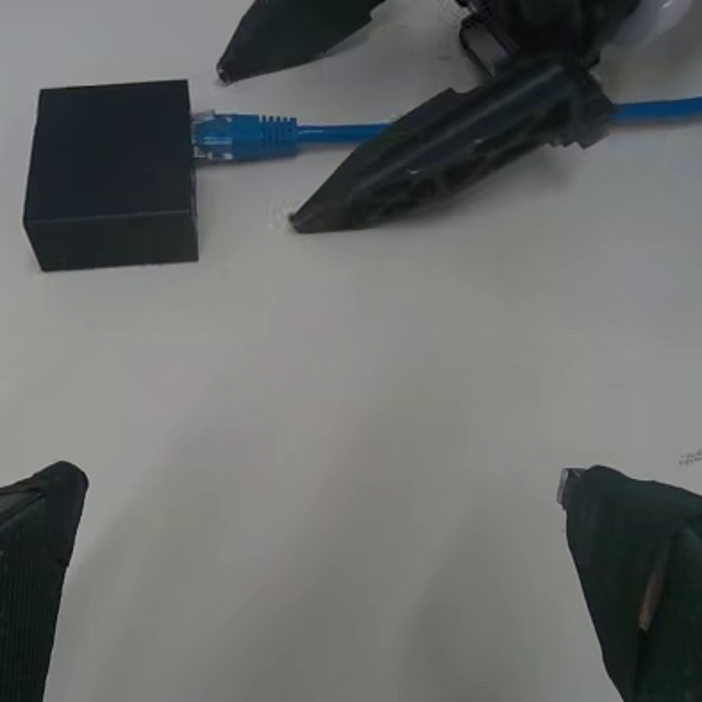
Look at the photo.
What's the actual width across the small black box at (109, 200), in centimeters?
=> 4.3
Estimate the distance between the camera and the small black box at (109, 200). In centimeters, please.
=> 18.0
